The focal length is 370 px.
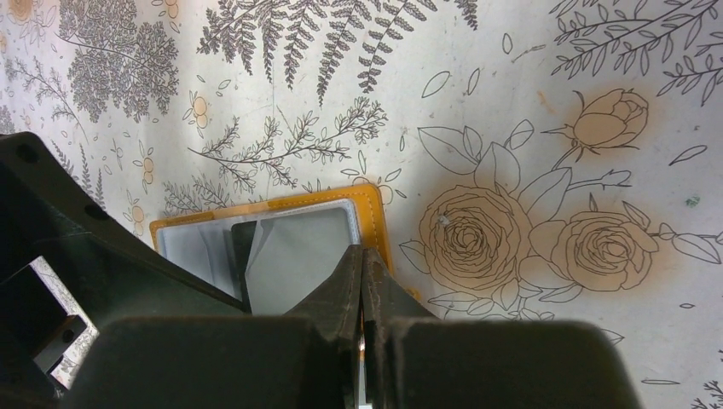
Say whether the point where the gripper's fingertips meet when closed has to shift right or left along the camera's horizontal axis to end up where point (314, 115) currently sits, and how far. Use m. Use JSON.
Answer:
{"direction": "left", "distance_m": 0.021}

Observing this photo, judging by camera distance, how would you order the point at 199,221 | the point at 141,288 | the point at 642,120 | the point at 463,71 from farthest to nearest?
the point at 199,221 > the point at 141,288 > the point at 463,71 > the point at 642,120

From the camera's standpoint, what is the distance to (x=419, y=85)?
135 mm

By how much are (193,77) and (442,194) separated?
0.477 feet

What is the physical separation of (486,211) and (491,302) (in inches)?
1.31

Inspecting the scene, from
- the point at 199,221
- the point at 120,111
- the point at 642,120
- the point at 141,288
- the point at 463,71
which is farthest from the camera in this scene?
the point at 120,111

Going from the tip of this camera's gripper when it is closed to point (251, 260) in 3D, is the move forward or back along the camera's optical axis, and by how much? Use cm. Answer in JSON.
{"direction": "forward", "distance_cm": 3.9}

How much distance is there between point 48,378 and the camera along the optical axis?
152 millimetres

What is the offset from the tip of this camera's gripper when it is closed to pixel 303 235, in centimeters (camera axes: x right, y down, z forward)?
(-2.7, -0.6, 2.1)

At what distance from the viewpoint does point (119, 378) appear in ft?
0.10

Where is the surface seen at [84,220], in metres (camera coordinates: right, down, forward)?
(-0.116, 0.005, 0.151)

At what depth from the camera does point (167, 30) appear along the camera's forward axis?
197mm

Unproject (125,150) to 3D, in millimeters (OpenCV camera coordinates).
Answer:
(-153, -37, 233)

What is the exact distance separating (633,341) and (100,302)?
8.21 inches

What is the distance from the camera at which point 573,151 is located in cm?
11.4

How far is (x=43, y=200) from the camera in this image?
0.470 feet

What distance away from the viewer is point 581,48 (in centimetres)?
10.9

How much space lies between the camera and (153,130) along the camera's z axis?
0.22 m

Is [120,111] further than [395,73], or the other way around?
[120,111]

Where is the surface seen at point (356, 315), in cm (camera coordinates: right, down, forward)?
(-0.2, 2.4, 8.1)

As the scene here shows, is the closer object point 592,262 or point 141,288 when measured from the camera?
point 592,262

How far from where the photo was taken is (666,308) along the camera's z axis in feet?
0.36

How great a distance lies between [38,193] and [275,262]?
98 mm

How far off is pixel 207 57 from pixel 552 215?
0.571 ft

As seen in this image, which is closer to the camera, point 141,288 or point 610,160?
point 610,160

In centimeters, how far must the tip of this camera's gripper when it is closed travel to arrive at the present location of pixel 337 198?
2.7

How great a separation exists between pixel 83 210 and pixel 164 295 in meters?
0.05
